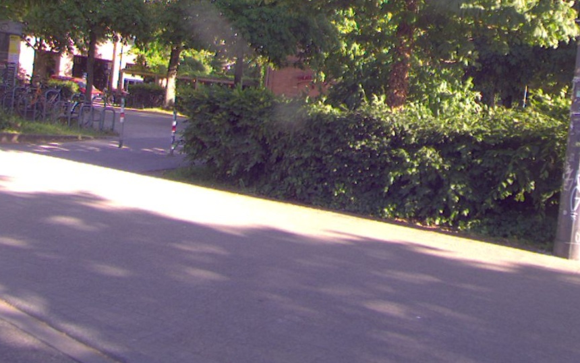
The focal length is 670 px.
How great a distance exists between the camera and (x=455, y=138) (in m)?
9.10

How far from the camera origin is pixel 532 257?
756cm

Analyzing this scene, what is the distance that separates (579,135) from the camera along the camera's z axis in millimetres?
7480

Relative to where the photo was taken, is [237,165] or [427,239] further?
[237,165]

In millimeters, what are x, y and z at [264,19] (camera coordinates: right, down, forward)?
(-902, -5586, 23858)

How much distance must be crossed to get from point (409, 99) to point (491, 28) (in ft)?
8.01

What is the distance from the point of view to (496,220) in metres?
8.84

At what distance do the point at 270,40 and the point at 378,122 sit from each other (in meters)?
14.9

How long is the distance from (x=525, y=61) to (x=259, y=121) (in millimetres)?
10931

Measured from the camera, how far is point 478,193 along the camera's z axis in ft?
29.7

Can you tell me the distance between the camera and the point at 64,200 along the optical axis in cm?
905

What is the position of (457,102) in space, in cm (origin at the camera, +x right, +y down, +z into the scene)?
(277, -123, 1068)

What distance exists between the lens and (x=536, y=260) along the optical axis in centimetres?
739

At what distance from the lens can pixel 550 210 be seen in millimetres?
9135

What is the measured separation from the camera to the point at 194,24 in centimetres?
2459

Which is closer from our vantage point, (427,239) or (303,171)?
(427,239)

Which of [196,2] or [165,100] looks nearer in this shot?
[196,2]

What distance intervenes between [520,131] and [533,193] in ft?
3.85

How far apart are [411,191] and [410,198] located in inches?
14.2

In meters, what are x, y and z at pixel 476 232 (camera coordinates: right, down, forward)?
(2.48, 0.66, 8.68)

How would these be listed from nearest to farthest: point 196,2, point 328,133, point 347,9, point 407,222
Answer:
point 407,222
point 328,133
point 347,9
point 196,2

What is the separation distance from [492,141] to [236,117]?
4655mm

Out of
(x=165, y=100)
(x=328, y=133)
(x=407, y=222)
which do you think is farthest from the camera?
(x=165, y=100)
